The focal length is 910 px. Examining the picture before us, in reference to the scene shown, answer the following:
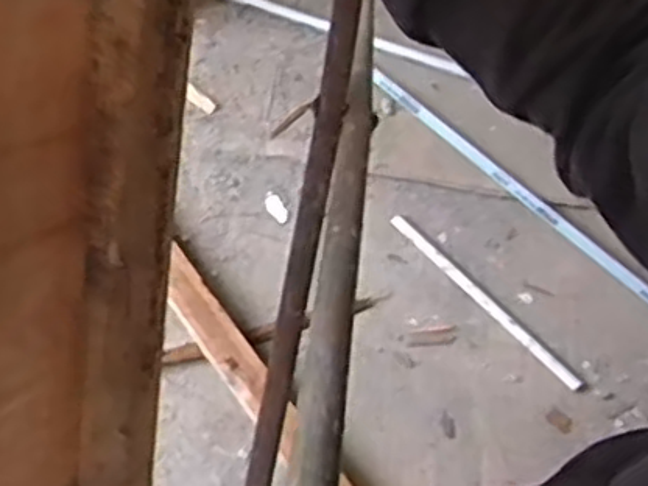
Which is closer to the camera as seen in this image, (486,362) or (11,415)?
(11,415)

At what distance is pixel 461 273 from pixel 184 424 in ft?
1.647

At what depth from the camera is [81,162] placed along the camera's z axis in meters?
0.614

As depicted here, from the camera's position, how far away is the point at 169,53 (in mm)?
596

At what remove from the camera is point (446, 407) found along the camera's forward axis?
140.4 cm

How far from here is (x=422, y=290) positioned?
147.6 centimetres

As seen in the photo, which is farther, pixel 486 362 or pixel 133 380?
pixel 486 362

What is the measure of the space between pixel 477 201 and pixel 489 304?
0.181m

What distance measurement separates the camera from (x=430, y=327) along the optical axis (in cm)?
145.1

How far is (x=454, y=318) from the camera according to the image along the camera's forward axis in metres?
1.456

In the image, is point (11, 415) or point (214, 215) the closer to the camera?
point (11, 415)

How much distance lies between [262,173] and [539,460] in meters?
0.640

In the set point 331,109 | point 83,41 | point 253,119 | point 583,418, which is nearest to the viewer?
point 83,41

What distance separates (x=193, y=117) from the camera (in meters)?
1.579

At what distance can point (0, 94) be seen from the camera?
0.540m

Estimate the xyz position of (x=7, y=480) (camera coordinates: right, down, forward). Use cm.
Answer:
(-23.6, 17.7, 66.7)

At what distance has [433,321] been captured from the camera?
1.455 m

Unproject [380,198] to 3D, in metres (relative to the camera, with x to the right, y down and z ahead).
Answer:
(0.096, -0.075, 1.538)

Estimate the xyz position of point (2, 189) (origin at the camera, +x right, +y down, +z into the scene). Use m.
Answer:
(-0.203, -0.034, 0.563)

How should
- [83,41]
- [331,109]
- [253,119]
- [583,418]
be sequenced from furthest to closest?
[253,119]
[583,418]
[331,109]
[83,41]

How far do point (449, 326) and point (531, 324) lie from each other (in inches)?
5.27

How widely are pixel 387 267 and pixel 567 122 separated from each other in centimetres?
107.4

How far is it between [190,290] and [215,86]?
41.6cm
